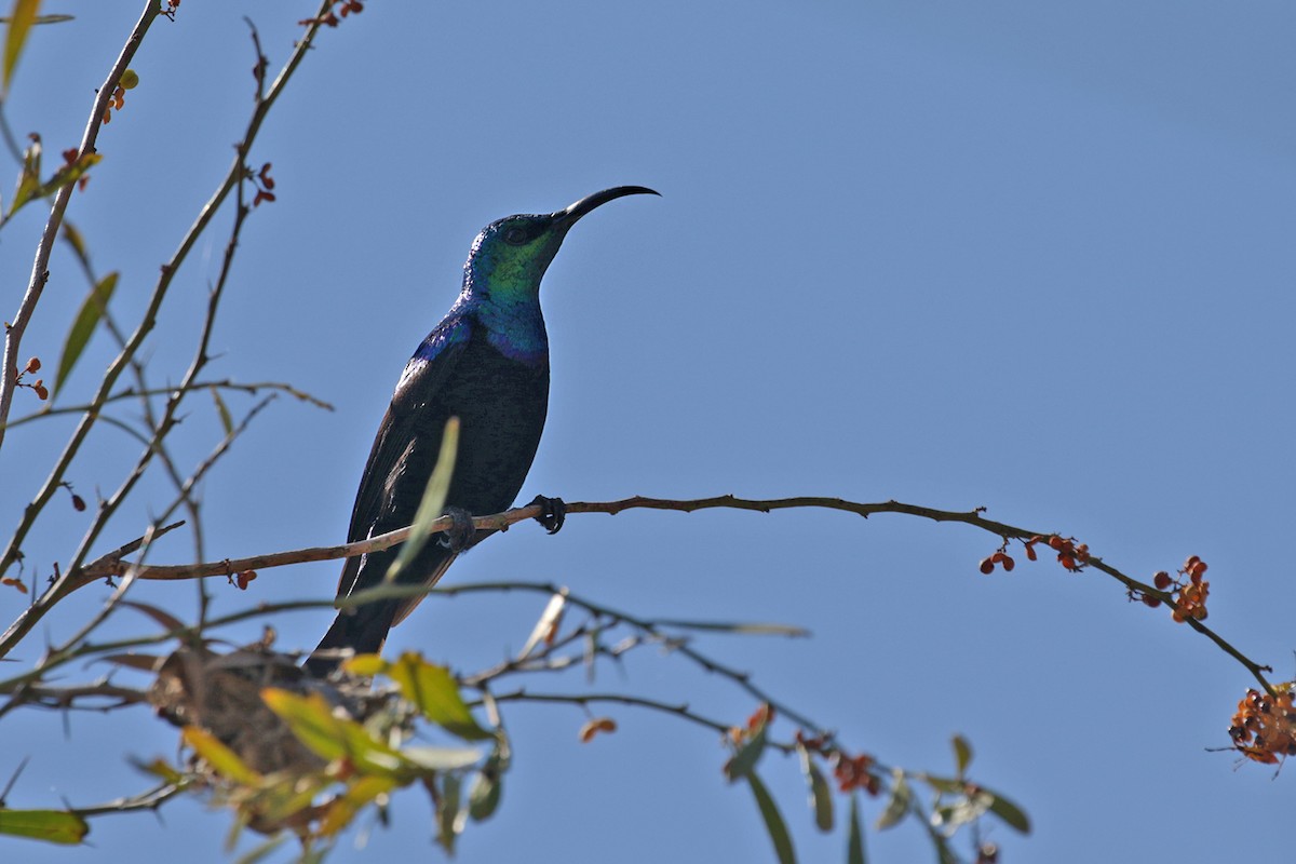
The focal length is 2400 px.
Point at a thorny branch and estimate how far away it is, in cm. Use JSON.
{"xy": [635, 504], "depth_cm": 56.2}
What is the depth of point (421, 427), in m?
0.773
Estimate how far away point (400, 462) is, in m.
0.768
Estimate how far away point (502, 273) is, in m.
0.813
